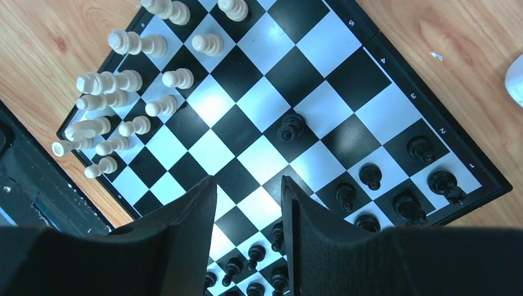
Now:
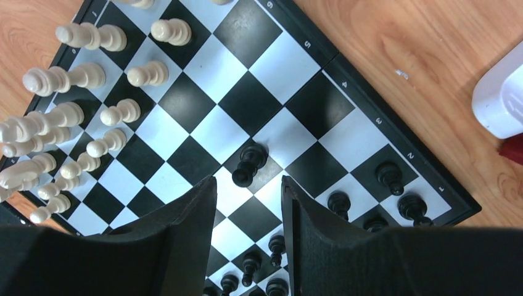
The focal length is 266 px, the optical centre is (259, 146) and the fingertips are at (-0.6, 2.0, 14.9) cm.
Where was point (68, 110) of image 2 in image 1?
[131, 76]
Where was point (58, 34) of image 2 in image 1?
[141, 1]
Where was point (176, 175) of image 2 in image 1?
[218, 142]
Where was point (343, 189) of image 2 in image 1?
[375, 161]
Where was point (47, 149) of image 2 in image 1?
[106, 113]
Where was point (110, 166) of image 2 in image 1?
[159, 132]
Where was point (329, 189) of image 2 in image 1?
[361, 161]
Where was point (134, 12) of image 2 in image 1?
out of view
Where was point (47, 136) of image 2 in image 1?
[111, 97]
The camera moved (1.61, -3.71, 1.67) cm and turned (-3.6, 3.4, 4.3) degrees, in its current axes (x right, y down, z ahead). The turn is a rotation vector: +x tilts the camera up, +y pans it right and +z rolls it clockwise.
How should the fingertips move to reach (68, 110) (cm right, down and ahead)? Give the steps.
Same point in image 1: (131, 76)
Lens distortion: small
With the camera's turn undone = (131, 76) rotated by (3.6, -3.4, -4.3) degrees = (103, 66)
Disparity in y = 66 − 110 = -44 px
Pixels from centre = 66 − 146 = -80 px
Depth = (focal length × move down − pixels from centre × move ahead) ÷ disparity = (266 × (-3.71) − (-80) × 1.67) ÷ (-44) = (-986.86 − (-133.6)) ÷ (-44) = -853.26 ÷ (-44) = 19.4 cm
Right of the camera ≈ -14.1 cm
Down from the camera ≈ -2.6 cm
Offset = (right, down, depth) − fingertips = (-14.1, -2.6, 19.4) − (-0.6, 2.0, 14.9) = (-13.5, -4.6, 4.5) cm
Is that point where the fingertips would close? no
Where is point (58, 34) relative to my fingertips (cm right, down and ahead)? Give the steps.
Same point in image 1: (141, 1)
Lens distortion: small
With the camera's turn undone = (141, 1) rotated by (3.6, -3.4, -4.3) degrees = (105, -16)
Disparity in y = -16 − 34 = -50 px
Pixels from centre = -16 − 146 = -162 px
Depth = (focal length × move down − pixels from centre × move ahead) ÷ disparity = (266 × (-3.71) − (-162) × 1.67) ÷ (-50) = (-986.86 − (-270.54)) ÷ (-50) = -716.32 ÷ (-50) = 14.3 cm
Right of the camera = (x − centre x) × depth ÷ focal length = (58 − 259) × 14.3 ÷ 266 = -10.8 cm
Down from the camera = (y − centre y) × depth ÷ focal length = (34 − 146) × 14.3 ÷ 266 = -6.0 cm
Offset = (right, down, depth) − fingertips = (-10.8, -6.0, 14.3) − (-0.6, 2.0, 14.9) = (-10.2, -8.0, -0.6) cm
Is that point where the fingertips would close? no
